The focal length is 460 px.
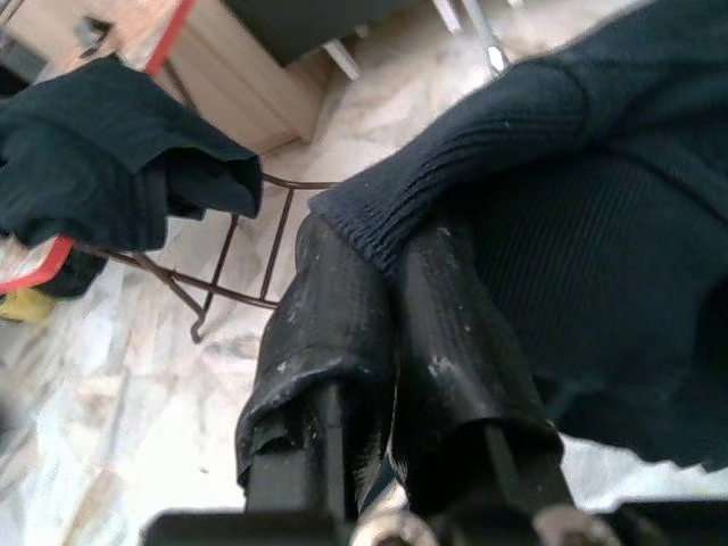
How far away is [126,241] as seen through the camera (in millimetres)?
643

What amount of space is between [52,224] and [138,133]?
0.16 meters

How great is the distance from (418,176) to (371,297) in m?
0.02

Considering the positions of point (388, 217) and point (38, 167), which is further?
point (38, 167)

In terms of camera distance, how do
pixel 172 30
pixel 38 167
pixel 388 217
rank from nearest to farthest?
1. pixel 388 217
2. pixel 38 167
3. pixel 172 30

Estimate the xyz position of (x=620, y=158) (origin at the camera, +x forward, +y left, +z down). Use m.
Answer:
(0.095, -0.053, -0.023)

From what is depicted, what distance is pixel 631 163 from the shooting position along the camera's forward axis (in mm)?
95

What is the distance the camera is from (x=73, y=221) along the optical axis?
0.61 meters

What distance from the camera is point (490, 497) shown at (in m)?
0.06

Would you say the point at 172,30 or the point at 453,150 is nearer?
the point at 453,150

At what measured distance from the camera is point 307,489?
0.07 m

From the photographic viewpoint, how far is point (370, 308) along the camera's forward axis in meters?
0.06

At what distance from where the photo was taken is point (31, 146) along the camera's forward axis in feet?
1.98

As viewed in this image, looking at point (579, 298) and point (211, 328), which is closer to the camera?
point (579, 298)

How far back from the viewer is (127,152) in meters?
0.61

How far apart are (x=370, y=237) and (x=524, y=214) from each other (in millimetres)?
40

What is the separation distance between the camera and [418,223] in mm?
71

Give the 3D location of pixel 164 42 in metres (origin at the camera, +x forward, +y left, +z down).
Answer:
(0.764, 0.332, -0.376)

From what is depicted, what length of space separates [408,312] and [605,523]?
3.8 cm

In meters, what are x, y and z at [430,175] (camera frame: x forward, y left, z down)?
(0.071, -0.010, -0.014)

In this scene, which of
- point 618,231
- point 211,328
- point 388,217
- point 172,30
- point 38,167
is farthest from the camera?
point 211,328

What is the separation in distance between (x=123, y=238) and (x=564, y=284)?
659mm

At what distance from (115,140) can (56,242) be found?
0.508ft
